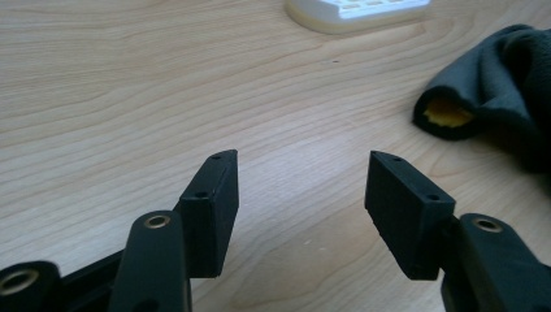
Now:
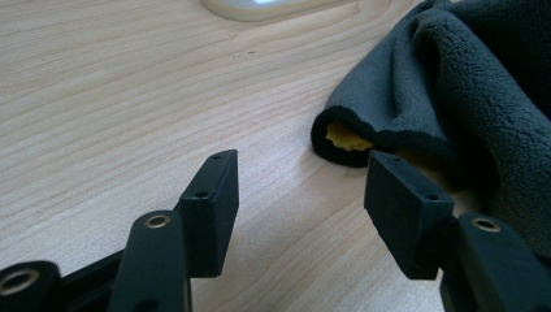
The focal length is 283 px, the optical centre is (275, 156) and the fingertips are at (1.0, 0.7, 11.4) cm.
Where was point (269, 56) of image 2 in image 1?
[351, 66]
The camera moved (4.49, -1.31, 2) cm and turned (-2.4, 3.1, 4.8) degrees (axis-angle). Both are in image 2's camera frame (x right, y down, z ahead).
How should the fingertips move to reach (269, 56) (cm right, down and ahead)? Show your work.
In image 1: (351, 66)
Lens distortion: small
Without the rotation = (351, 66) rotated by (2.4, -3.1, -4.8) degrees = (328, 49)
Shift in x = 328 − 269 = 59 px
Pixels from centre = 328 − 275 = 53 px
Depth = (focal length × move right − pixels from centre × move ahead) / shift = (283 × 4.49 − 53 × 2) / 59 = (1270.67 − 106) / 59 = 1164.67 / 59 = 19.7 cm
Right of the camera = (x − centre x) × depth / focal length = (269 − 275) × 19.7 / 283 = -0.4 cm
Down from the camera = (y − centre y) × depth / focal length = (56 − 156) × 19.7 / 283 = -7.0 cm
Offset = (right, down, depth) − fingertips = (-0.4, -7.0, 19.7) − (1.0, 0.7, 11.4) = (-1.4, -7.7, 8.3) cm
Would closing now pinch that exact spot? no
